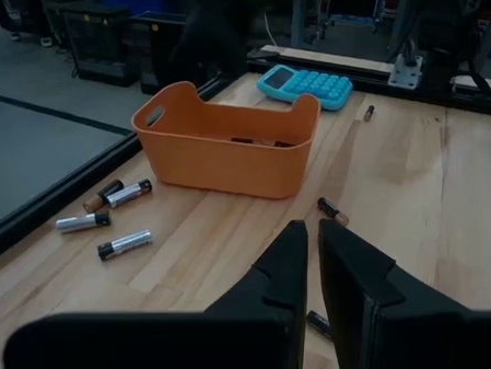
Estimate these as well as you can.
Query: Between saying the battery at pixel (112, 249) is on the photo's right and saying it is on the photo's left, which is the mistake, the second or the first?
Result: The first.
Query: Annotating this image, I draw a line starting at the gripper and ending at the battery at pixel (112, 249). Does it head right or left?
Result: Left.
